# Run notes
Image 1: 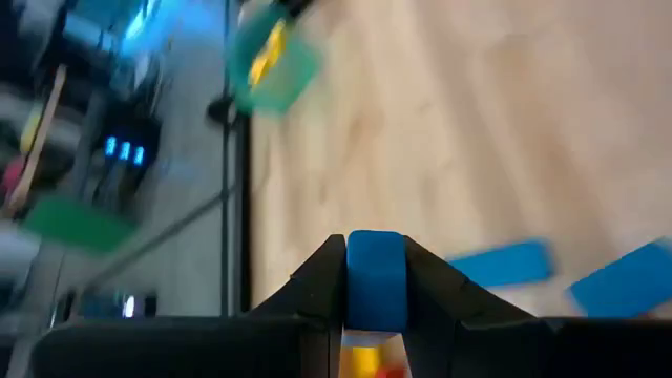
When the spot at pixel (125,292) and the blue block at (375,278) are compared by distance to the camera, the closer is the blue block at (375,278).
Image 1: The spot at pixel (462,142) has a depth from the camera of 0.3 meters.
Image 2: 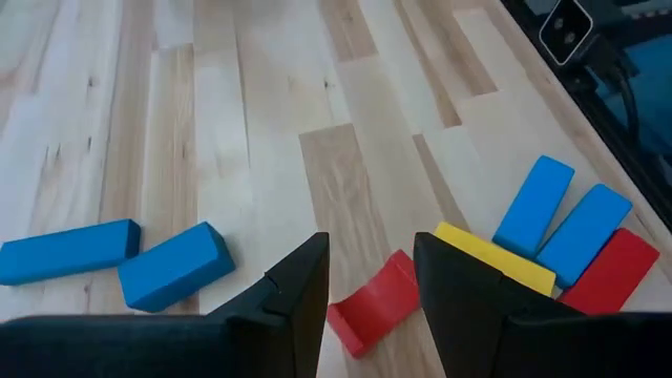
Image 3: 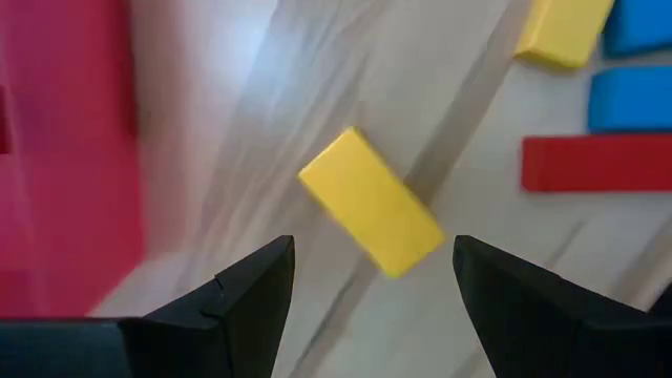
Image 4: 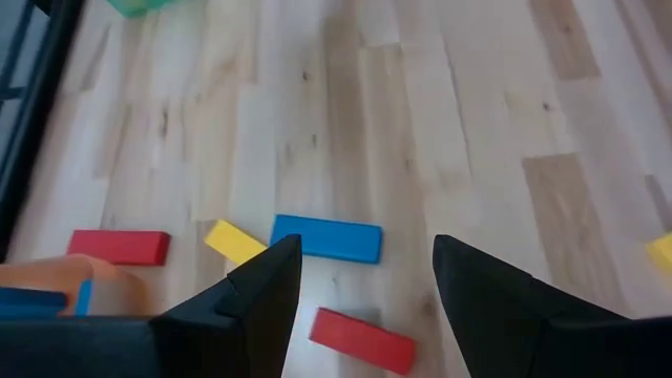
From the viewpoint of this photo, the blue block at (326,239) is 0.3 meters away.
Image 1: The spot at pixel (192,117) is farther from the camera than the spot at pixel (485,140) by 2.7 meters.
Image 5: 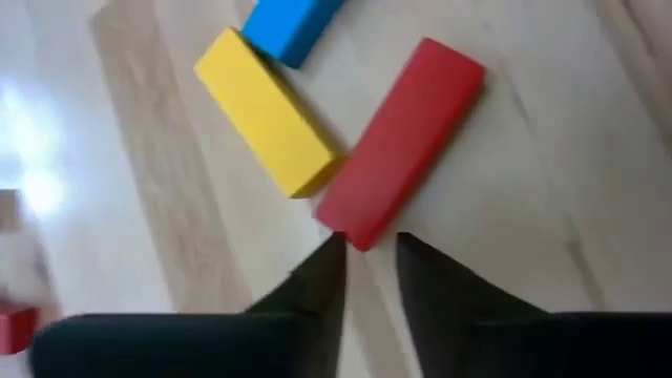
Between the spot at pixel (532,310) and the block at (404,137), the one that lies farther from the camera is the block at (404,137).
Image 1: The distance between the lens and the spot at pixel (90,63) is 3.8 meters.
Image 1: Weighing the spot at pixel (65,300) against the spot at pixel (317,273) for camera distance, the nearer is the spot at pixel (317,273).
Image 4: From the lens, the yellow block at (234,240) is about 0.3 meters away.
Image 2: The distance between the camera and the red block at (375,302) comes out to 0.2 meters.
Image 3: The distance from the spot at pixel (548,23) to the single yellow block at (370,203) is 0.1 meters.
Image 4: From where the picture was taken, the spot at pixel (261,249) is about 0.3 meters away.
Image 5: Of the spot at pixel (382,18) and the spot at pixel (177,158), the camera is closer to the spot at pixel (382,18).
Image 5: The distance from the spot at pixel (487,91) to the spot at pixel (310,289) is 0.1 meters.
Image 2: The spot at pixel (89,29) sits 0.4 meters from the camera.
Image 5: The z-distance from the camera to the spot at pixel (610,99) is 0.1 meters.
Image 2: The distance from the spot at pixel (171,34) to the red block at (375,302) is 0.3 meters.
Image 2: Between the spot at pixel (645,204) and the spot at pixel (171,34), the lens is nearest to the spot at pixel (645,204).
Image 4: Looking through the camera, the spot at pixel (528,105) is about 0.3 meters away.
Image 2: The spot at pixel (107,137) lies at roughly 0.3 meters from the camera.
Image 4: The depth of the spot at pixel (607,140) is 0.3 meters.
